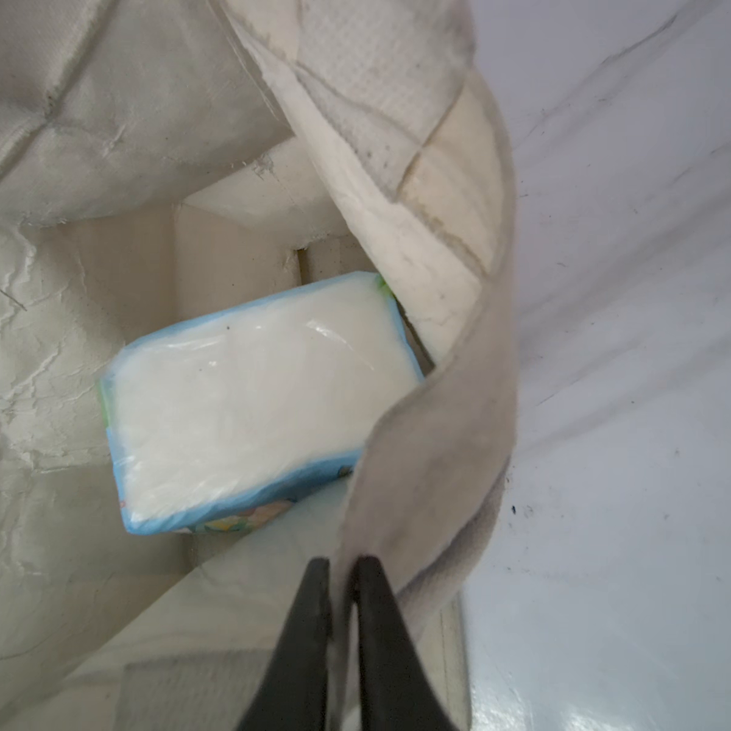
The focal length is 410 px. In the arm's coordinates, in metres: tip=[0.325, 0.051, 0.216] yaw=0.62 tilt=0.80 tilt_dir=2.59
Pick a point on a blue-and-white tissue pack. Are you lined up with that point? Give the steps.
Blue-and-white tissue pack: pixel (247, 399)
Spot straight below the gripper: (343, 583)
Error right in the image ≈ -0.055 m
Error up in the image ≈ 0.048 m
Image right, in the arm's axes = (cos(yaw), sin(yaw)) = (cos(0.62), sin(0.62)) = (0.814, 0.581)
Image up, in the arm's axes = (-sin(yaw), cos(yaw)) = (-0.581, 0.814)
Move = error right * image right + error up * image up = -0.055 * (0.814, 0.581) + 0.048 * (-0.581, 0.814) = (-0.073, 0.007) m
Goal = tip + move = (0.325, 0.051) + (-0.073, 0.007) = (0.252, 0.058) m
Length of the move = sqrt((-0.073)^2 + 0.007^2) = 0.073 m
Lined up (within 0.02 m)? 0.073 >= 0.02, so no
